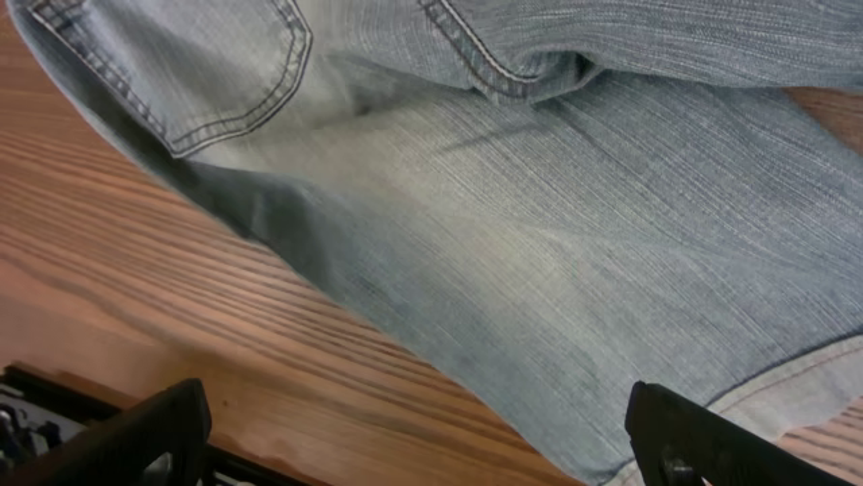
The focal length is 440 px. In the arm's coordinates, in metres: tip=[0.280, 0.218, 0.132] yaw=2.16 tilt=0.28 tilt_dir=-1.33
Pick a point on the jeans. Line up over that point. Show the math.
Jeans: pixel (534, 170)
Where the gripper would land: (502, 221)
Offset right in the picture ≈ 0.014 m
Offset up in the picture ≈ 0.027 m
Picture right, in the arm's axes = (cos(yaw), sin(yaw)) = (cos(2.16), sin(2.16)) = (-0.556, 0.831)
Picture up, in the arm's axes = (-sin(yaw), cos(yaw)) = (-0.831, -0.556)
Move = offset right · picture right + offset up · picture up = 0.014 · (-0.556, 0.831) + 0.027 · (-0.831, -0.556) = (-0.030, -0.003) m
Goal = tip + move = (0.280, 0.218) + (-0.030, -0.003) = (0.250, 0.215) m
Length of the move = √((-0.030)² + (-0.003)²) = 0.030 m
Lined up before moving (within 0.02 m)? 0.030 ≥ 0.02, so no
